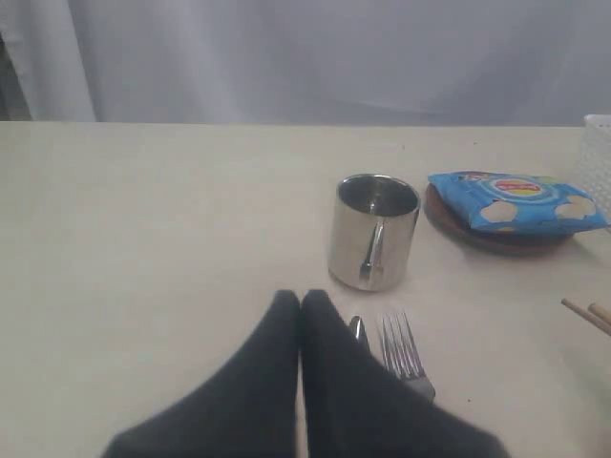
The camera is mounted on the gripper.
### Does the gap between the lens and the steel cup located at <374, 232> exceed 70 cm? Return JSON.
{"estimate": false}

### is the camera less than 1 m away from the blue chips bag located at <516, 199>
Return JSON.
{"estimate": true}

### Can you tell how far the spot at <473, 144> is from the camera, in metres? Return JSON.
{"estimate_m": 0.670}

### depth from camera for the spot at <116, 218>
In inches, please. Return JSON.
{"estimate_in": 18.1}

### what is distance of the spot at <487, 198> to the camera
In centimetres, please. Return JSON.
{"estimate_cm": 43.6}

